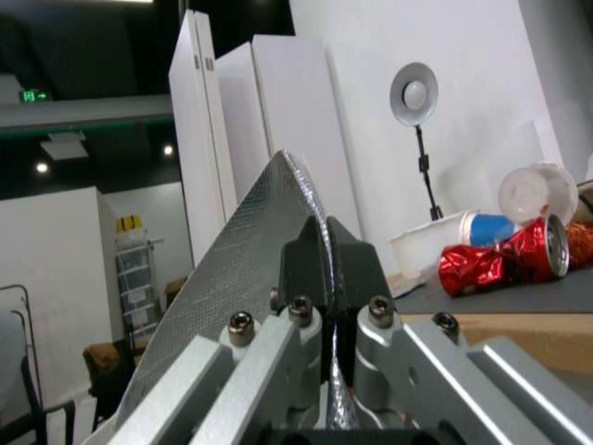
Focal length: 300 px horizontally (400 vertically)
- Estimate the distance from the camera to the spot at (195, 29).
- Close to 1.27 metres.
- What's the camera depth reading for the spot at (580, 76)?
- 0.81 metres from the camera.
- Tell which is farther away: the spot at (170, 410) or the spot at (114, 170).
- That's the spot at (114, 170).
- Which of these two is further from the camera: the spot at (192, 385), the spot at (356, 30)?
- That's the spot at (356, 30).
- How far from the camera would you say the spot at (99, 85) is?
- Its depth is about 4.31 metres.
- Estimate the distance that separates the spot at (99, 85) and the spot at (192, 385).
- They're about 5.32 metres apart.
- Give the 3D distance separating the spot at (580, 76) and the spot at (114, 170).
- About 5.74 metres apart.
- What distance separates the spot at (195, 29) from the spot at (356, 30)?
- The distance is about 0.74 metres.
